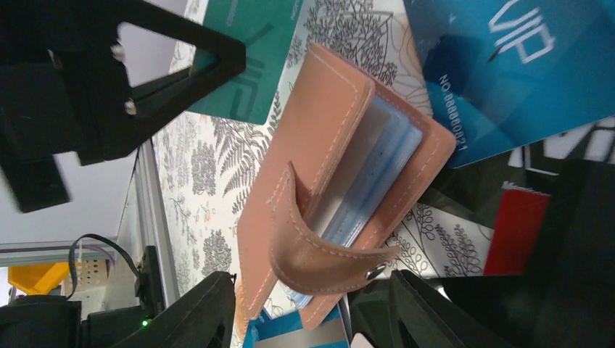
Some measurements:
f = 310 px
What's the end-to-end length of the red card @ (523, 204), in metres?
About 0.024 meters
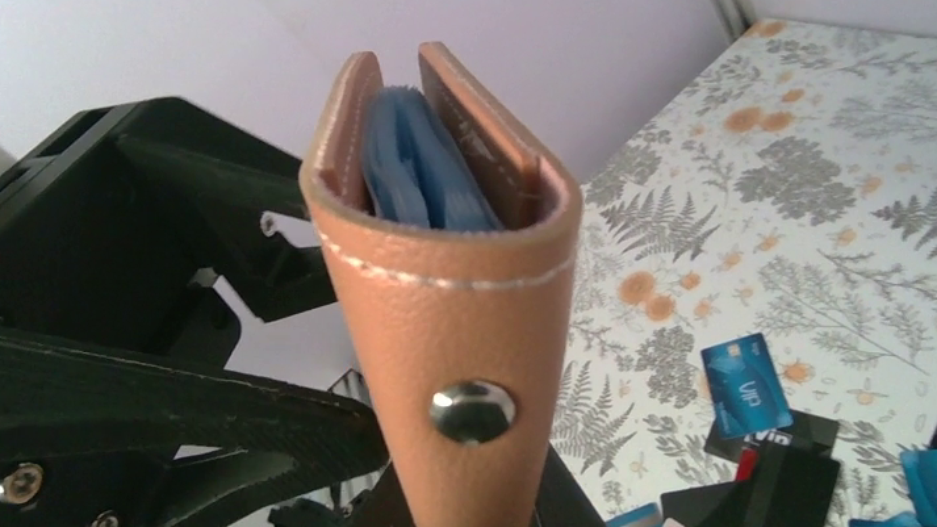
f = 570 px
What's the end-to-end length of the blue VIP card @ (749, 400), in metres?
About 0.080 meters
